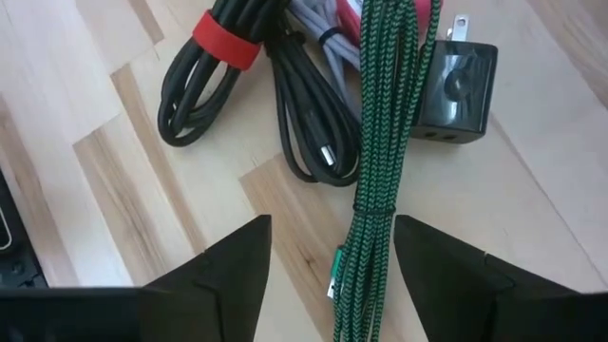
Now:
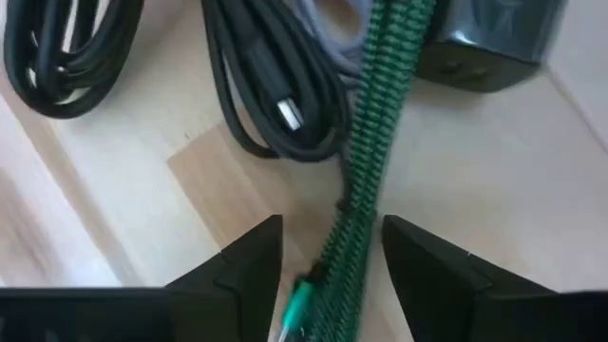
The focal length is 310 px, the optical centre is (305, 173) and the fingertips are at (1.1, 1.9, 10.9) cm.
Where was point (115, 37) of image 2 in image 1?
[222, 99]
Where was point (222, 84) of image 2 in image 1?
[284, 130]
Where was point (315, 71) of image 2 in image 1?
[346, 129]
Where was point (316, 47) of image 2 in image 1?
[346, 113]
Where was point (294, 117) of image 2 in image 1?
[330, 157]
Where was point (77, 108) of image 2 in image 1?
[186, 141]
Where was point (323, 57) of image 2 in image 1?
[350, 119]
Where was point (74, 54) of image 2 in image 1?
[195, 109]
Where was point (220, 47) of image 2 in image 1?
[285, 108]
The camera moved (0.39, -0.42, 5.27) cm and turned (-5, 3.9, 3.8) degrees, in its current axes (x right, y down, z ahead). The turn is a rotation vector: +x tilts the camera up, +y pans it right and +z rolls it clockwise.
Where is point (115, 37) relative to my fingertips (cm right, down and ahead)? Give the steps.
In image 1: (222, 99)
Lens distortion: small
Corrected for the turn = (222, 99) rotated by (5, -3.9, -3.8) degrees = (191, 74)
Disparity in x = 191 - 115 = 76 px
Pixels from centre = 191 - 305 = -114 px
Depth = (focal length × move right - pixels from centre × move ahead) / disparity = (310 × 0.39 - (-114) × 5.27) / 76 = (120.9 - (-600.78)) / 76 = 721.68 / 76 = 9.5 cm
Right of the camera = (x - centre x) × depth / focal length = (115 - 305) × 9.5 / 310 = -5.8 cm
Down from the camera = (y - centre y) × depth / focal length = (37 - 173) × 9.5 / 310 = -4.2 cm
Offset = (right, down, depth) - fingertips = (-5.8, -4.2, 9.5) - (1.1, 1.9, 10.9) = (-6.9, -6.1, -1.4) cm
Would the fingertips close on that exact spot? no
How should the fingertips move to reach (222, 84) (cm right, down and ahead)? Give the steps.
In image 1: (284, 130)
Lens distortion: small
Corrected for the turn = (284, 130) rotated by (5, -3.9, -3.8) degrees = (258, 104)
Disparity in x = 258 - 222 = 36 px
Pixels from centre = 258 - 305 = -47 px
Depth = (focal length × move right - pixels from centre × move ahead) / disparity = (310 × 0.39 - (-47) × 5.27) / 36 = (120.9 - (-247.69)) / 36 = 368.59 / 36 = 10.2 cm
Right of the camera = (x - centre x) × depth / focal length = (222 - 305) × 10.2 / 310 = -2.7 cm
Down from the camera = (y - centre y) × depth / focal length = (84 - 173) × 10.2 / 310 = -2.9 cm
Offset = (right, down, depth) - fingertips = (-2.7, -2.9, 10.2) - (1.1, 1.9, 10.9) = (-3.8, -4.8, -0.7) cm
Would the fingertips close on that exact spot? no
